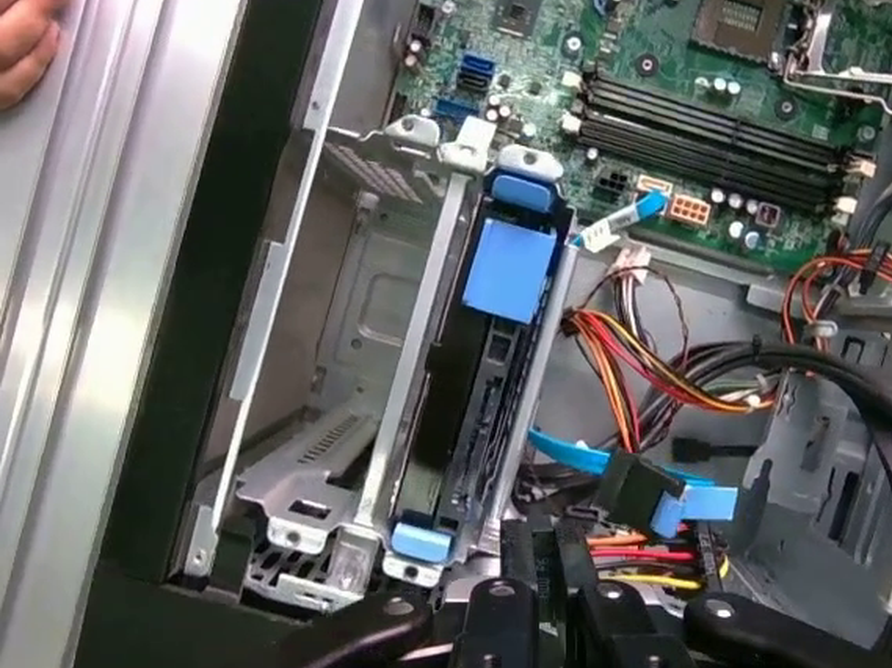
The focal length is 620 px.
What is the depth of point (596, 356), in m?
0.276
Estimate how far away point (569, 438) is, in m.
0.338
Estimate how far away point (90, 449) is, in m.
0.339
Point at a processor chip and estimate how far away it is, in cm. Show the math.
Position in the image: (740, 19)
Opposite edges: (702, 3), (778, 28)
Size in the image = sqrt((778 - 702)^2 + (28 - 3)^2) = 80 px
Physical size: about 4.1 cm
Distance from the camera = focal length * physical size / size in the image = 620 * 4.1 / 80 = 31.8 cm
